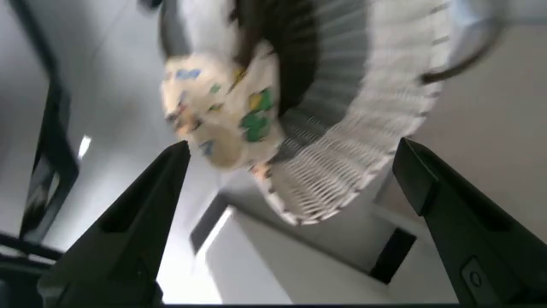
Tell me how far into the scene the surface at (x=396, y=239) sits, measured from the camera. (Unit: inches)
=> 44.0 in
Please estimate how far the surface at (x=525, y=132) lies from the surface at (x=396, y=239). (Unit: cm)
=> 57.1 cm
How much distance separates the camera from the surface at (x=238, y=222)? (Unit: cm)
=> 64.2 cm
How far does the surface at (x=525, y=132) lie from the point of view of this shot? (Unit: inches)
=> 31.4 in
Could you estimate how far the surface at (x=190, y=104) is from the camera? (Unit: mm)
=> 230 mm
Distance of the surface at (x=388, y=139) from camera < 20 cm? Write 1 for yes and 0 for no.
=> 0
